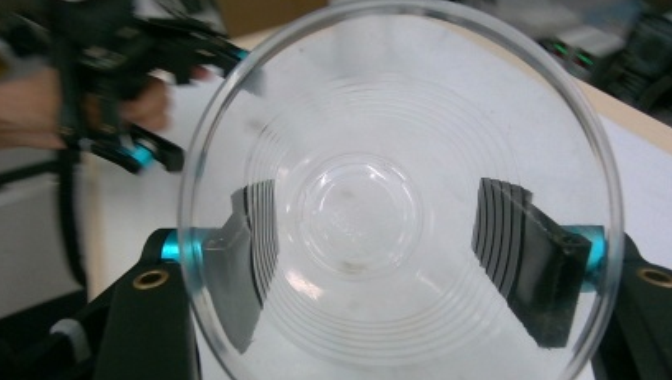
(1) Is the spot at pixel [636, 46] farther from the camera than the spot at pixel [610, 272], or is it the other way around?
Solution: The spot at pixel [636, 46]
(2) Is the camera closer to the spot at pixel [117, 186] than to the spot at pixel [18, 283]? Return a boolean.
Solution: True
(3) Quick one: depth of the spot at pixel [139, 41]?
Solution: Approx. 25.1 cm
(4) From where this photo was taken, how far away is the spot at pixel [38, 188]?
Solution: Approx. 133.7 cm
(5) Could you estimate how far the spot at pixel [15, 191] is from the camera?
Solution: Approx. 132.7 cm
